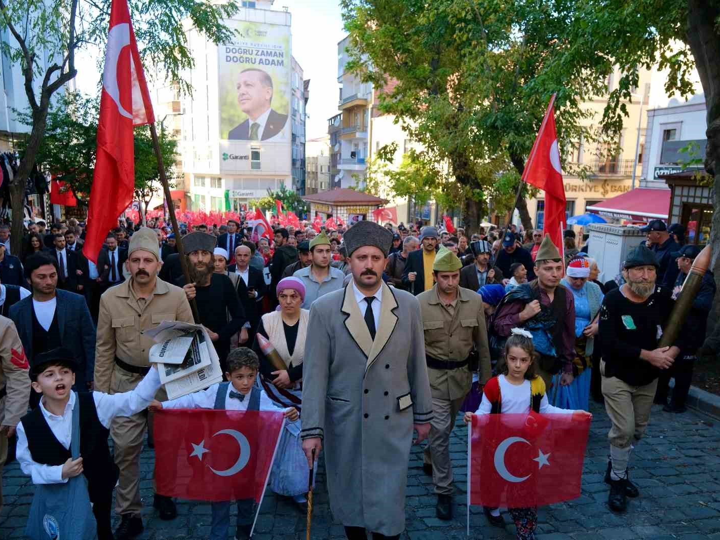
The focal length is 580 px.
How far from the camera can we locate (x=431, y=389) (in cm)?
476

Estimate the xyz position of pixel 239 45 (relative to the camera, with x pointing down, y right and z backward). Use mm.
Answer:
(-25985, -13886, -66483)

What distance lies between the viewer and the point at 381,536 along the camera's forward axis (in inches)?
136

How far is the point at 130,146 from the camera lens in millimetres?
4658

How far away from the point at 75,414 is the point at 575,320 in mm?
4675

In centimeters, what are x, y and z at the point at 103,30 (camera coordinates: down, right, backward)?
(-534, -573, -1282)

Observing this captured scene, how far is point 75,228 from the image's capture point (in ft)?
53.0

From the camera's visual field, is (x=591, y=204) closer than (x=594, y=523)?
No

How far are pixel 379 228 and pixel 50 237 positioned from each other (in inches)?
396

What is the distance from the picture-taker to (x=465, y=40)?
629 inches

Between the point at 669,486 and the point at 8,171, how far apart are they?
1994 cm

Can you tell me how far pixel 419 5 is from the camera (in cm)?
1716

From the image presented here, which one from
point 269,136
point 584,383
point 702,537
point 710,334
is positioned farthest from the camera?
point 269,136

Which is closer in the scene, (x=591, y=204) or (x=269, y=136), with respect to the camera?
(x=591, y=204)

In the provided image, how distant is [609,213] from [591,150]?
13201mm

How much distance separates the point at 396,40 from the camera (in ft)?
65.1

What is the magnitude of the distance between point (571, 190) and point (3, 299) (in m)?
37.4

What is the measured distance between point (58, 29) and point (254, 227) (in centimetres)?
623

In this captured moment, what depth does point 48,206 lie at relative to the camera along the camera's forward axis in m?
30.0

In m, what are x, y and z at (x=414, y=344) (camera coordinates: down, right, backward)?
(0.45, 0.33, -3.52)

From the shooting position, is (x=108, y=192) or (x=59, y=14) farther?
(x=59, y=14)

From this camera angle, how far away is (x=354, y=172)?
56156 mm

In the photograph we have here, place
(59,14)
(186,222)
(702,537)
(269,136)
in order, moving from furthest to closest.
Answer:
(269,136), (186,222), (59,14), (702,537)
